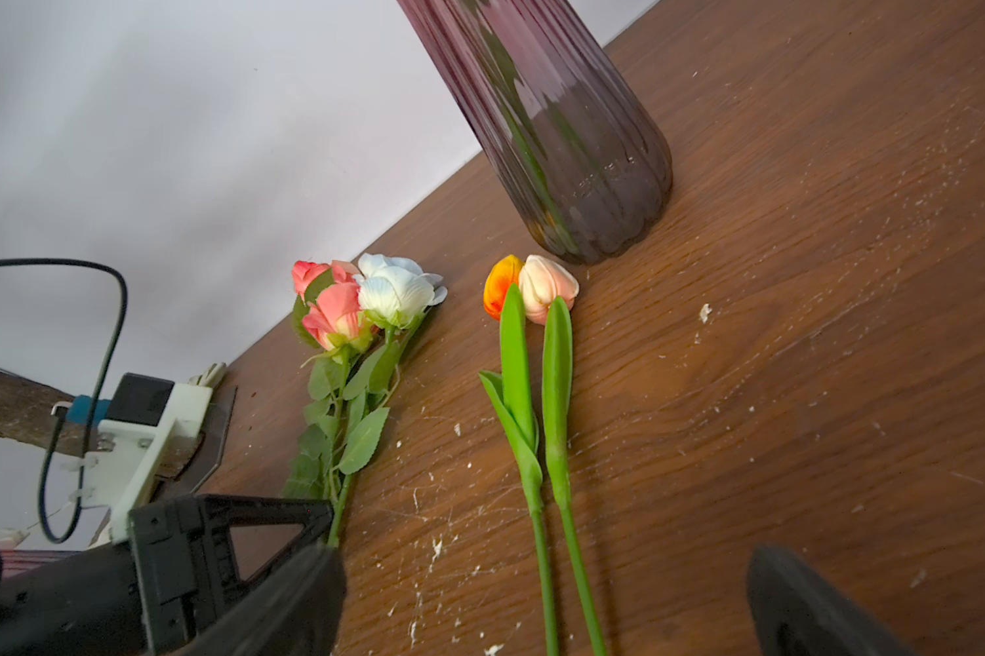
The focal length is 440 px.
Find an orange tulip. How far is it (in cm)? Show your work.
Position in the image: (503, 274)
Edges: (487, 312), (513, 255)
Apparent span = sqrt((513 - 487)**2 + (312 - 255)**2) = 63 px
True span ~ 4.3 cm
Depth = focal length * true span / apparent span = 440 * 4.3 / 63 = 30.0 cm
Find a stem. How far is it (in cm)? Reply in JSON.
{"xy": [568, 523], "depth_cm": 19.6}
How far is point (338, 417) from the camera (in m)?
0.372
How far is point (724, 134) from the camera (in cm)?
29.0
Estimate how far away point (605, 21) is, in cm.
48.7
